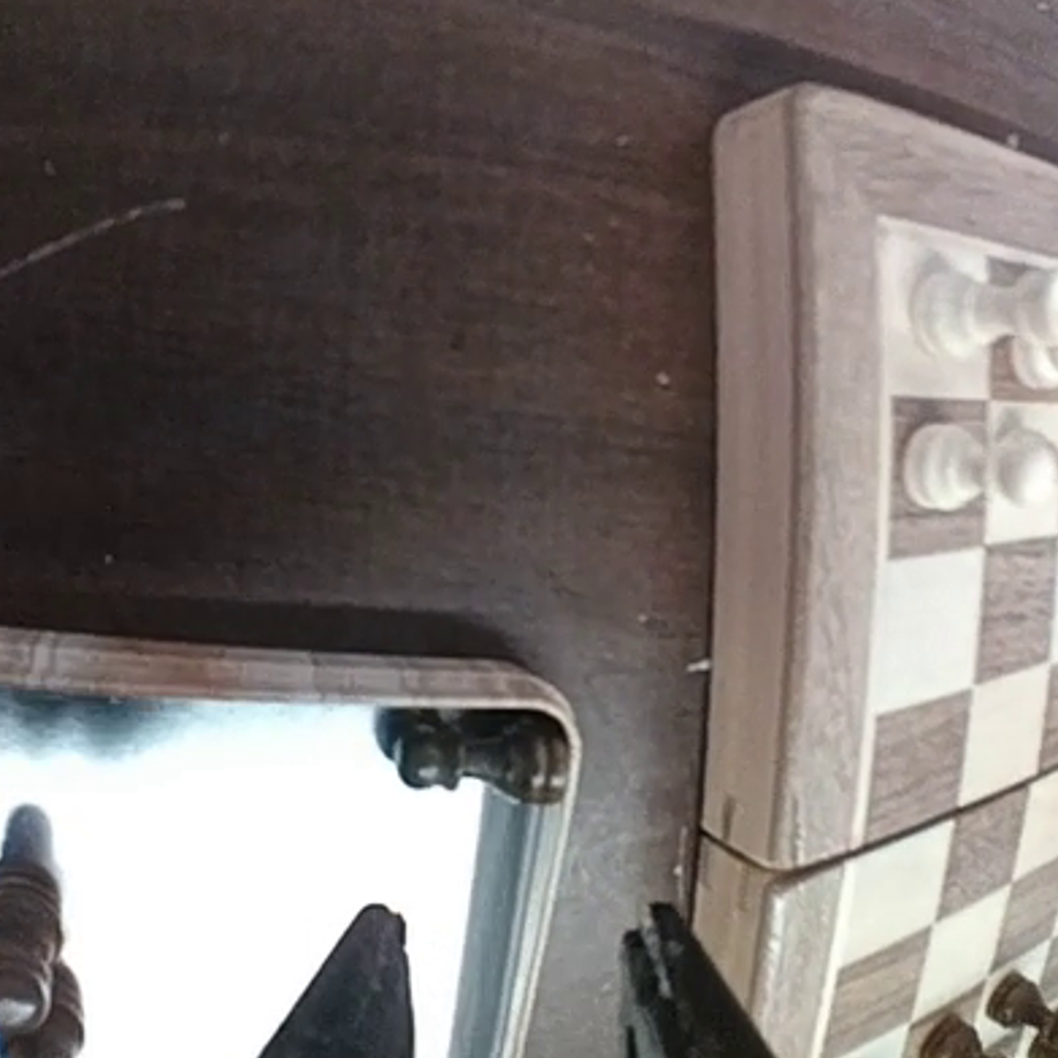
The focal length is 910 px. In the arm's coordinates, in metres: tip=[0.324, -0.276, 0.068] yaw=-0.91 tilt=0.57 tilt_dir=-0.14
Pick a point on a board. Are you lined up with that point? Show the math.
Board: pixel (945, 656)
Going straight down, the gripper lands at: (372, 775)
Offset right in the picture ≈ 0.109 m
Offset up in the picture ≈ 0.014 m
Picture right, in the arm's axes = (cos(yaw), sin(yaw)) = (cos(-0.91), sin(-0.91)) = (0.614, -0.790)
Picture up, in the arm's axes = (-sin(yaw), cos(yaw)) = (0.790, 0.614)
Move = offset right × picture right + offset up × picture up = 0.109 × (0.614, -0.790) + 0.014 × (0.790, 0.614) = (0.078, -0.078) m
Target = tip + move = (0.324, -0.276) + (0.078, -0.078) = (0.402, -0.354) m
Length of the move = √(0.078² + (-0.078)²) = 0.110 m
Lined up (within 0.02 m)? 0.110 ≥ 0.02, so no
